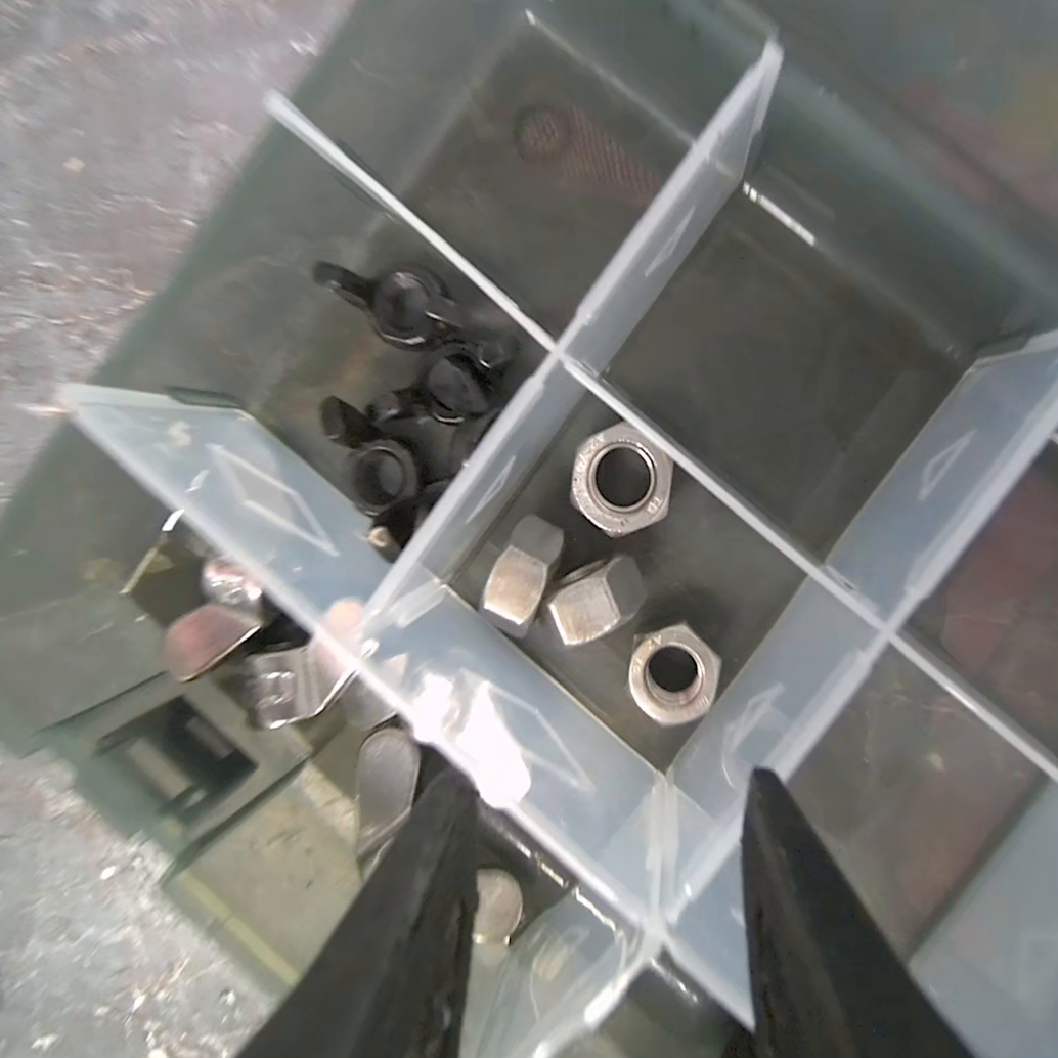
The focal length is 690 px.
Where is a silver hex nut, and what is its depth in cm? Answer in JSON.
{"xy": [596, 604], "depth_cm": 15.5}
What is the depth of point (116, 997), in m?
0.189
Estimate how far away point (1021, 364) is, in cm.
14.0
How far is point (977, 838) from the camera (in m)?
0.169
